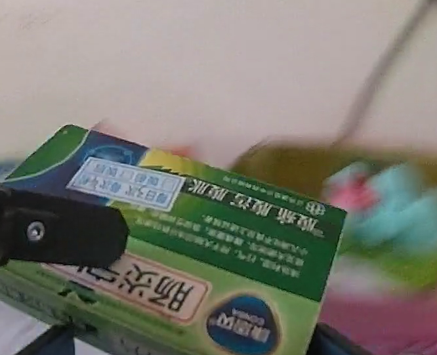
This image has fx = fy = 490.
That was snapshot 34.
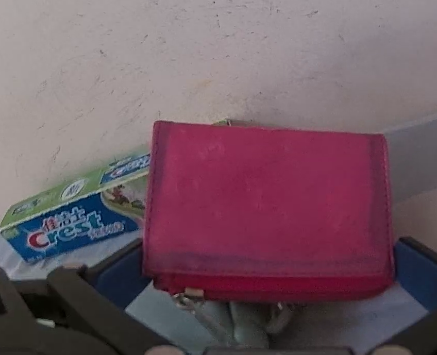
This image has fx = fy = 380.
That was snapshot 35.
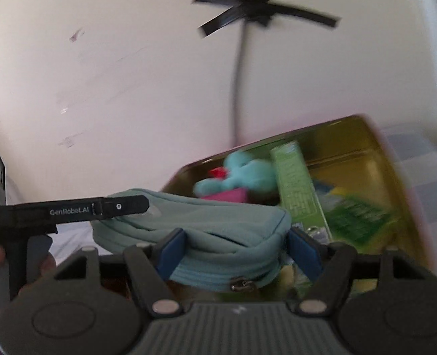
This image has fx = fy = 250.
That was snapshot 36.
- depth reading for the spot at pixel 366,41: 264 mm
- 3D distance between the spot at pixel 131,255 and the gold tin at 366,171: 294 mm
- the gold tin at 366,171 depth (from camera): 278 mm
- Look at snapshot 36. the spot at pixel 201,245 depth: 130 mm
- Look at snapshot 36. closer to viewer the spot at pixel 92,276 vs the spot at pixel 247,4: the spot at pixel 92,276
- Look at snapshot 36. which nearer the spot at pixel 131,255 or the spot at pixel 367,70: the spot at pixel 131,255
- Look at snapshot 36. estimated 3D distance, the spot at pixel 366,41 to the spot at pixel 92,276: 381 mm
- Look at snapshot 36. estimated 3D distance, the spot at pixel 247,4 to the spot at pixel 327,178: 264 mm
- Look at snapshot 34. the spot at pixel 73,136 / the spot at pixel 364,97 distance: 428 mm
